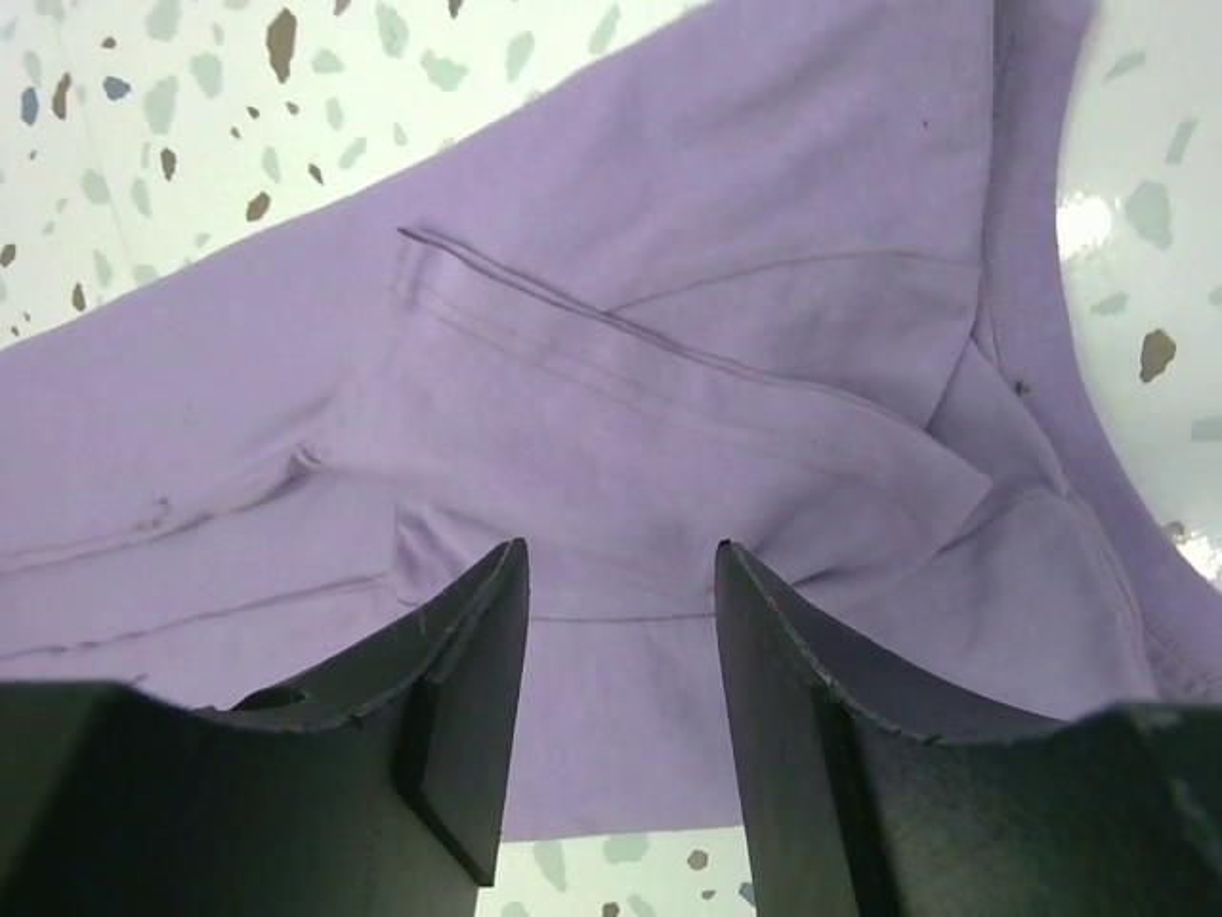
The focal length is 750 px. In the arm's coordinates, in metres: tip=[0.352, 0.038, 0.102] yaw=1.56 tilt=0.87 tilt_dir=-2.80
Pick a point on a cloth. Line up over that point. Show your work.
Cloth: pixel (669, 316)
Where the gripper would land: (734, 508)
Gap right in the picture ≈ -0.020 m
Gap up in the picture ≈ 0.059 m
Picture right, in the arm's axes = (cos(yaw), sin(yaw)) = (cos(1.56), sin(1.56)) = (0.011, 1.000)
Picture up, in the arm's axes = (-sin(yaw), cos(yaw)) = (-1.000, 0.011)
Move = gap right * picture right + gap up * picture up = -0.020 * (0.011, 1.000) + 0.059 * (-1.000, 0.011) = (-0.059, -0.019) m
Target = tip + move = (0.352, 0.038) + (-0.059, -0.019) = (0.293, 0.019) m
Length of the move = sqrt((-0.059)^2 + (-0.019)^2) = 0.062 m
Lined up to begin with (within 0.02 m)? 0.062 >= 0.02, so no
